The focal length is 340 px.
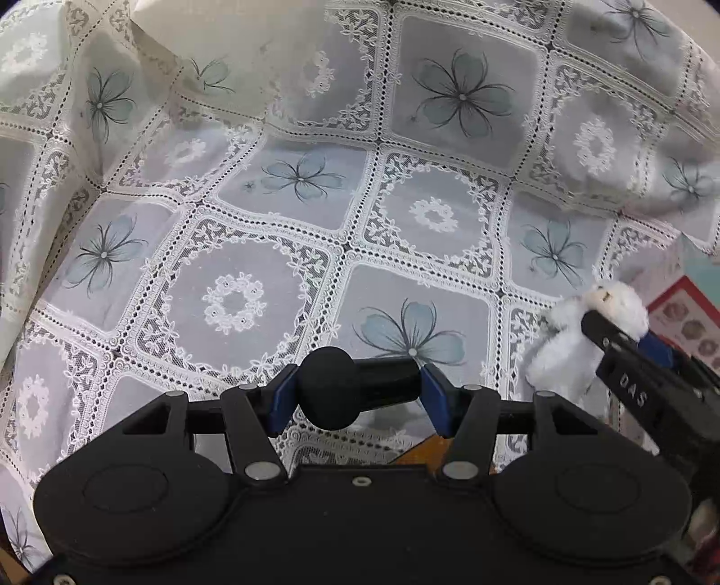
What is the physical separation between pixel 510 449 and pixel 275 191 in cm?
26.0

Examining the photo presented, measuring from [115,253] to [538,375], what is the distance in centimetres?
32.0

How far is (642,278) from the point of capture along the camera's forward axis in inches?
9.44

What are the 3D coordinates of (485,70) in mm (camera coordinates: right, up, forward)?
(89, 162, 191)

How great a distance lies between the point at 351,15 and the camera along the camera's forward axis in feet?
0.584

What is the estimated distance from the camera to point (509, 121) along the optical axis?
0.705 ft

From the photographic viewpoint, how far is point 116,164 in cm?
24.3

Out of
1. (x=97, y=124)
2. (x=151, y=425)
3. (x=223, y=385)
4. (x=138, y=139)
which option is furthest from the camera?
(x=138, y=139)

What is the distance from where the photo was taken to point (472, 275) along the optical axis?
0.251 m

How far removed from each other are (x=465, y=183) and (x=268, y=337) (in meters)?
0.215

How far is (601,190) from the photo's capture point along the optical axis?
23.1 cm

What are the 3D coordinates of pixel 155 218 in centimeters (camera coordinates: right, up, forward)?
(-16.6, 6.1, 22.6)

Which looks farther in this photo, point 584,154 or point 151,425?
point 584,154

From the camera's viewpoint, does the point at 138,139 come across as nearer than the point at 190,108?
Yes

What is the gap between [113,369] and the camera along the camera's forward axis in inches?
6.46

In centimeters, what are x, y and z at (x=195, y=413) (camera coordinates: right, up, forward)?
(-4.9, -3.5, 8.6)

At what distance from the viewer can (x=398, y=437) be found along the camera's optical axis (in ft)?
0.588

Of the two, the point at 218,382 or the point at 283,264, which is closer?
the point at 218,382

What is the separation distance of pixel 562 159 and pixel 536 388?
0.595ft

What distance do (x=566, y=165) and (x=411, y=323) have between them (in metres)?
0.185

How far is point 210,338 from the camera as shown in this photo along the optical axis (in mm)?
193

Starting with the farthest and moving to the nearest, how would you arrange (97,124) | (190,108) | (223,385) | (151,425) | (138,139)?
(190,108)
(138,139)
(97,124)
(223,385)
(151,425)

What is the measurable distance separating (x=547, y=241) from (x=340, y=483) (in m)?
0.304
